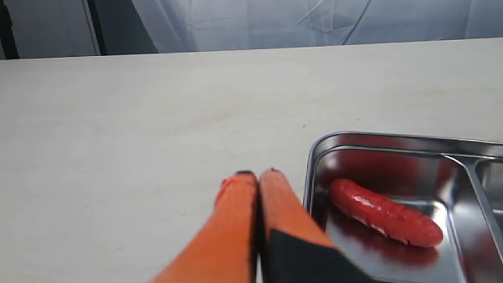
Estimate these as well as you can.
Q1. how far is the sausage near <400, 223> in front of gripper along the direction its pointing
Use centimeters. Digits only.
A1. 17.8

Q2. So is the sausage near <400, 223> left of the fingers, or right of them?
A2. right

